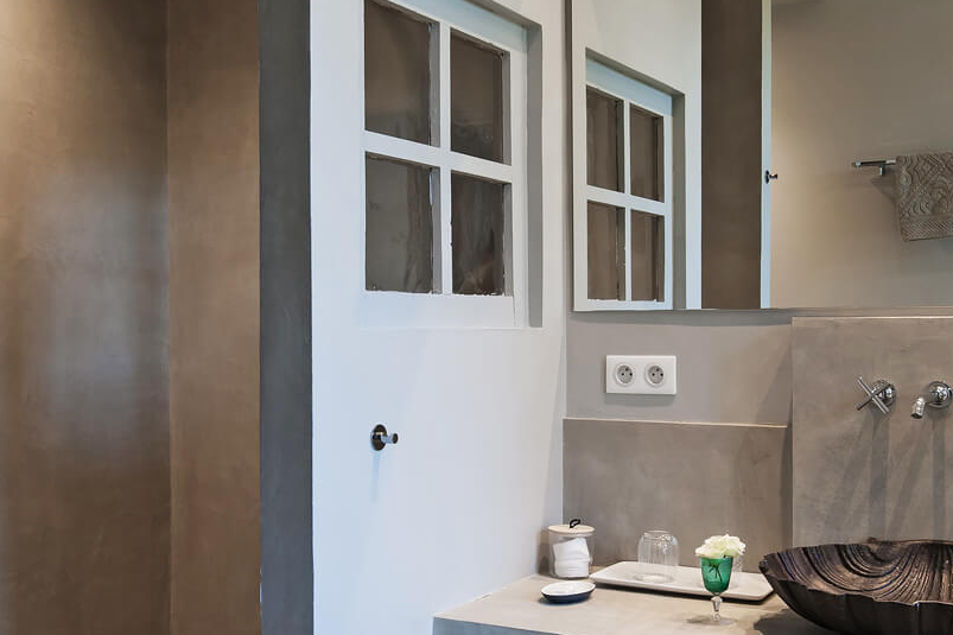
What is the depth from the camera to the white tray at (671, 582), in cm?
218.9
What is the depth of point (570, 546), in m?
2.240
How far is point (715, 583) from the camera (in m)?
2.023
